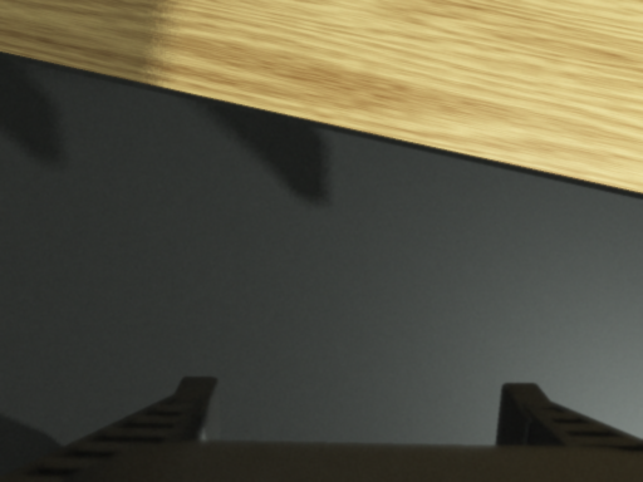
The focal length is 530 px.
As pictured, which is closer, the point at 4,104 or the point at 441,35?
the point at 4,104

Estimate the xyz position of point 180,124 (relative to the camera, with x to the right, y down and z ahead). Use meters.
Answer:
(-0.044, -0.036, 0.165)

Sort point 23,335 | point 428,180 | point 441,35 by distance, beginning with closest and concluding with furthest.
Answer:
1. point 428,180
2. point 23,335
3. point 441,35

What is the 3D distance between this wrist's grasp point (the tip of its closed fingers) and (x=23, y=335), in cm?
13.0

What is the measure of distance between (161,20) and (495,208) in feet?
3.30

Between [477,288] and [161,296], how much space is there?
0.10 meters

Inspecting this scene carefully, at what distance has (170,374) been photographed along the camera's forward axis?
0.590 feet

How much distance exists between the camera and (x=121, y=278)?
0.18 meters

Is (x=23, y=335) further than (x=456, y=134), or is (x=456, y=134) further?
(x=456, y=134)

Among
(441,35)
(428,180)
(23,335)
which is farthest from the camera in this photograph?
(441,35)

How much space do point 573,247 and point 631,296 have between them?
2.3cm

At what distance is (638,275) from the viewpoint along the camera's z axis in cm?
15.6

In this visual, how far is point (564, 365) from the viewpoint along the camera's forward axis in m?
0.16

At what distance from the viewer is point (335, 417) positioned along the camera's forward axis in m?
0.17

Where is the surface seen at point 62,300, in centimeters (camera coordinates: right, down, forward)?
(-8.8, 2.0, 18.0)

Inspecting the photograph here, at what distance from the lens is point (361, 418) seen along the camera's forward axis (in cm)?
17.5

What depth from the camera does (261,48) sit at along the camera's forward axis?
3.260 feet

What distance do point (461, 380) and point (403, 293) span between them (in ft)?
0.11

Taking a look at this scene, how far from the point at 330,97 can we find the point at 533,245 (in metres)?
0.88

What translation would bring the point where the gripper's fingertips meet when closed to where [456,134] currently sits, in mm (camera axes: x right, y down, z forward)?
(241, -235, 862)

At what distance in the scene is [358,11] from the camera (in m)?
0.96

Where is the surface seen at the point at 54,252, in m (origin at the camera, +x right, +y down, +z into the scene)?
(-0.089, 0.004, 0.177)

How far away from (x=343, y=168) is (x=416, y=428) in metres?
0.09

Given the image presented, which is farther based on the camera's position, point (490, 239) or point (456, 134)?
point (456, 134)

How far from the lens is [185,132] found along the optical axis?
0.17 meters

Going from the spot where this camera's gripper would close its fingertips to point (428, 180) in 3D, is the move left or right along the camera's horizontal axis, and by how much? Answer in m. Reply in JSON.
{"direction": "right", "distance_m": 0.024}
